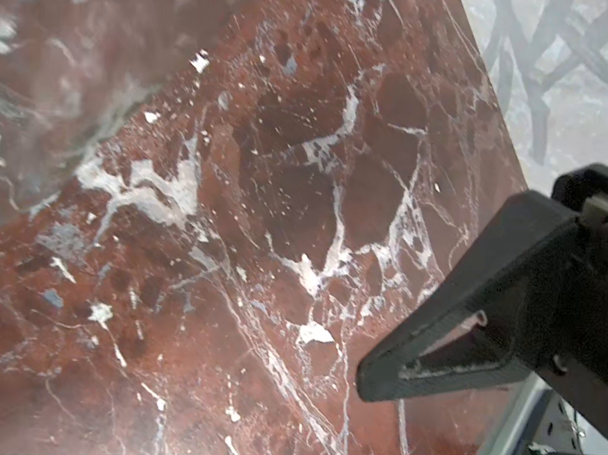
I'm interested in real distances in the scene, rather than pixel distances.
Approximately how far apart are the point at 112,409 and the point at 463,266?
5.54 inches

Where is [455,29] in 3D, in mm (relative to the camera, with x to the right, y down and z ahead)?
(149, -190, 540)

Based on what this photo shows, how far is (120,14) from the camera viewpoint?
22.7cm

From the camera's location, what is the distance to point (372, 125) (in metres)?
0.377

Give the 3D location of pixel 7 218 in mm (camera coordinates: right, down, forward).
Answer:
(-115, -3, 164)

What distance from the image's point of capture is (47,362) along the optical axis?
0.162 metres

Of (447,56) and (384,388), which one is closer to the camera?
(384,388)

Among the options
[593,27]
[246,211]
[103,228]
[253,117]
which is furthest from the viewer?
[593,27]

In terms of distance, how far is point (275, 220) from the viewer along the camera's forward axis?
276mm

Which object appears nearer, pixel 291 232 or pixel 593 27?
pixel 291 232

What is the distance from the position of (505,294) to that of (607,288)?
0.026 metres

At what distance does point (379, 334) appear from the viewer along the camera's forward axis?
32.3 cm

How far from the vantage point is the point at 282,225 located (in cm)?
27.8

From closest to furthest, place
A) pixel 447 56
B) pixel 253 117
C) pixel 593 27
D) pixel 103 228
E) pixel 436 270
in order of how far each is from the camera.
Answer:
pixel 103 228, pixel 253 117, pixel 436 270, pixel 447 56, pixel 593 27

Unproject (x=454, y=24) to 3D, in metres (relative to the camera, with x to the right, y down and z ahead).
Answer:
(0.149, -0.196, 0.543)

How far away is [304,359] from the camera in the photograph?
0.266 meters

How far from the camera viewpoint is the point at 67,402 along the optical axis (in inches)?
6.46

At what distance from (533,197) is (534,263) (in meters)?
0.020

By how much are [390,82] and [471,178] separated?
13.2 centimetres

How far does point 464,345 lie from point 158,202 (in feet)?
0.466

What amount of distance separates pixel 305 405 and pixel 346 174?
15.1 cm

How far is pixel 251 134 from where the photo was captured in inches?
10.88

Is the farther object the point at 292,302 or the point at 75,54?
the point at 292,302
